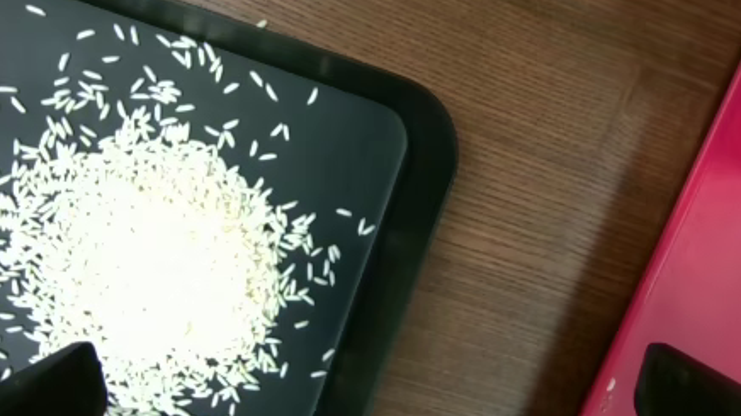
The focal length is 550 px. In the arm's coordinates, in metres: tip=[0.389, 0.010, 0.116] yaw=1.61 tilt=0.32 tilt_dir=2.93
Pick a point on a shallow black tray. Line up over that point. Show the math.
Shallow black tray: at (420, 151)
Going straight down, the gripper lands at: (346, 216)
Gap right in the picture ≈ 0.029 m
Gap up in the picture ≈ 0.026 m
Picture right, in the arm's axes = (cos(yaw), sin(yaw)) = (cos(1.61), sin(1.61)) = (-0.039, 0.999)
Picture up, in the arm's axes = (-sin(yaw), cos(yaw)) = (-0.999, -0.039)
Move = gap right × picture right + gap up × picture up = 0.029 × (-0.039, 0.999) + 0.026 × (-0.999, -0.039) = (-0.027, 0.028) m
Goal = tip + move = (0.389, 0.010) + (-0.027, 0.028) = (0.362, 0.038) m
Distance to move = √((-0.027)² + 0.028²) = 0.039 m
Lined up to begin with (within 0.02 m)? 0.039 ≥ 0.02, so no
